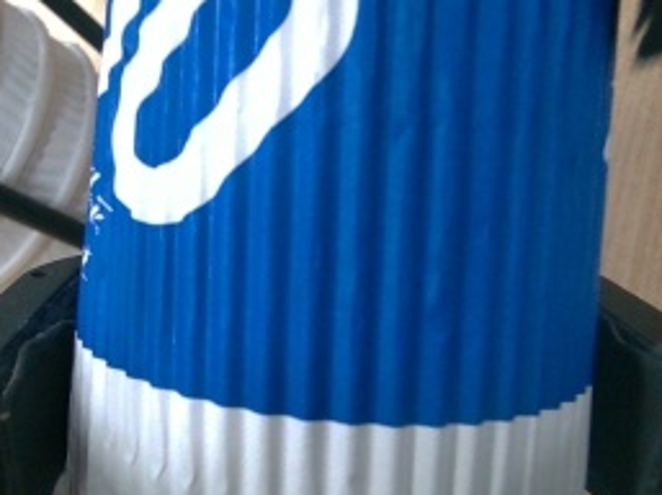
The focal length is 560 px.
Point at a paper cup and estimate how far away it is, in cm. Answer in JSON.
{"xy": [346, 248], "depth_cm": 4.9}
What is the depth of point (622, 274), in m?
0.12
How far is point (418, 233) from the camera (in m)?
0.05
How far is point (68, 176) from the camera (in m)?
0.14
